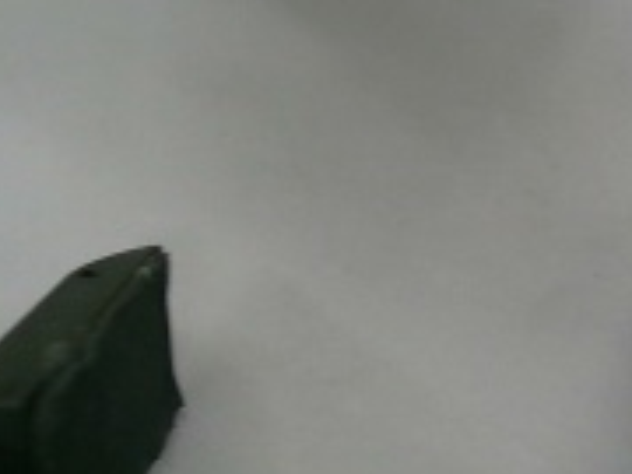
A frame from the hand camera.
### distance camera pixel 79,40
13.7 cm, roughly.

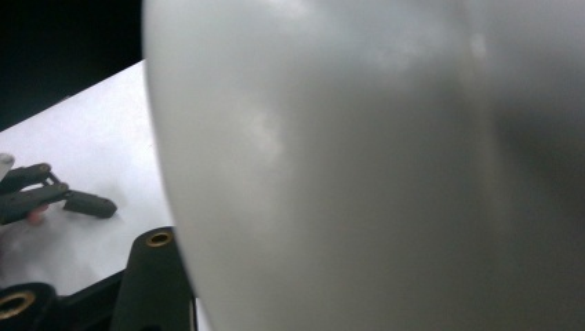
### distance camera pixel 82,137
35.0 cm, roughly.

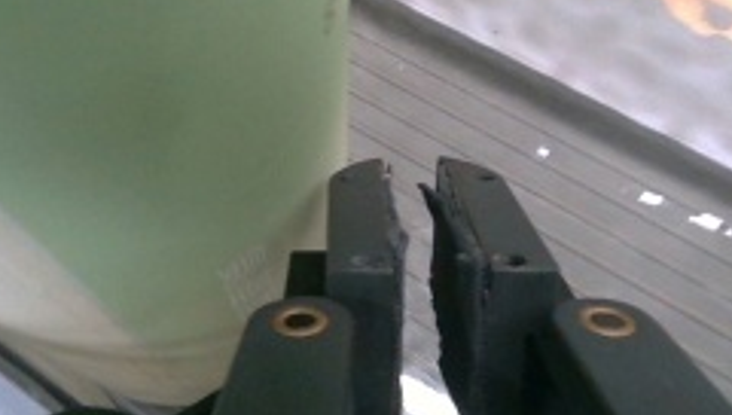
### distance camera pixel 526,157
19.7 cm, roughly.

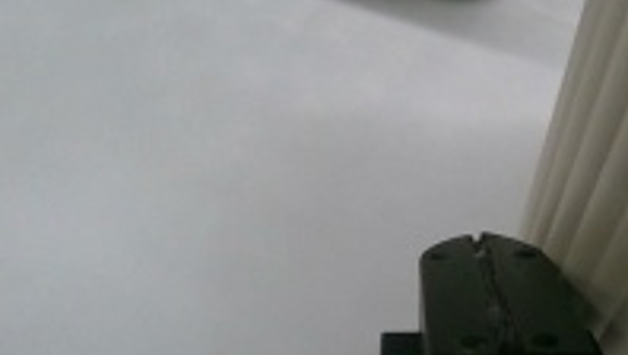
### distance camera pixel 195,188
17.2 cm, roughly.

